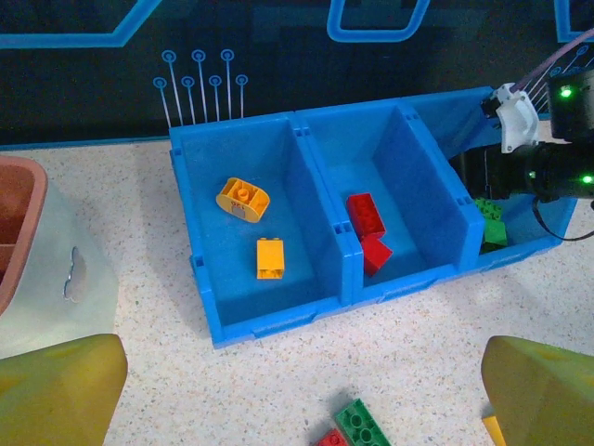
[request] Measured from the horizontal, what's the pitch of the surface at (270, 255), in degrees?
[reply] 5°
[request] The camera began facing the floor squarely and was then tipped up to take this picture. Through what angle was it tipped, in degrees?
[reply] 31°
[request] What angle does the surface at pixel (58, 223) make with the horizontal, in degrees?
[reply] 87°
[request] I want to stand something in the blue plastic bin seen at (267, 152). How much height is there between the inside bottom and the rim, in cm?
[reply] 11.0 cm
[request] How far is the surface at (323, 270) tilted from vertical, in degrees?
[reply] 1°
